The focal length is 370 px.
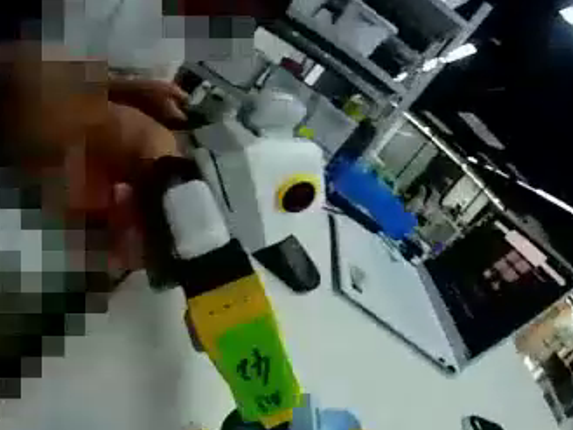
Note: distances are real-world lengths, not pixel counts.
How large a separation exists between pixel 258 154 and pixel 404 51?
320.6 cm

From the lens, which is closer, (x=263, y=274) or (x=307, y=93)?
(x=263, y=274)

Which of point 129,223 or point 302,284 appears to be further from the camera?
point 302,284

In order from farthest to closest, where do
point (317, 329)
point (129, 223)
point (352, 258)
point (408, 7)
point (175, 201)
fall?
1. point (408, 7)
2. point (352, 258)
3. point (317, 329)
4. point (129, 223)
5. point (175, 201)

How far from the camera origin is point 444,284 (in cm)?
67.0

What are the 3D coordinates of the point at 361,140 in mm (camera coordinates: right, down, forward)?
(249, -254, 1197)

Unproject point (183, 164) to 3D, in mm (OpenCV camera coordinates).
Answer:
(-48, -24, 167)

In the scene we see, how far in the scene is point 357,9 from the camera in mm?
1719

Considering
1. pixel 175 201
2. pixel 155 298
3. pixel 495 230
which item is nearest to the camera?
pixel 175 201

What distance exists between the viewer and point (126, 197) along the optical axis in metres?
0.163

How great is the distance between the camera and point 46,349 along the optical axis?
158 millimetres

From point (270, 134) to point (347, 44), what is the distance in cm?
183.4

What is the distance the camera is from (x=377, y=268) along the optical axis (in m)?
0.610

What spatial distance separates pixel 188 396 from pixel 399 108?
1796mm

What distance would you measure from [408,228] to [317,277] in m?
0.666

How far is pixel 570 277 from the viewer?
44.0 centimetres

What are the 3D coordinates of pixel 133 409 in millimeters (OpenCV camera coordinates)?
(-84, 103, 166)

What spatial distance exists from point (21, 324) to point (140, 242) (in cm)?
8.8

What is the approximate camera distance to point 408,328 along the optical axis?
49.4 centimetres

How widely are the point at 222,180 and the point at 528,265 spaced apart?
579 millimetres

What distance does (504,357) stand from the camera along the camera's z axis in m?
0.860

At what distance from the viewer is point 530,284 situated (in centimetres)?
49.8

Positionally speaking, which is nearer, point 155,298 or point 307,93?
point 155,298
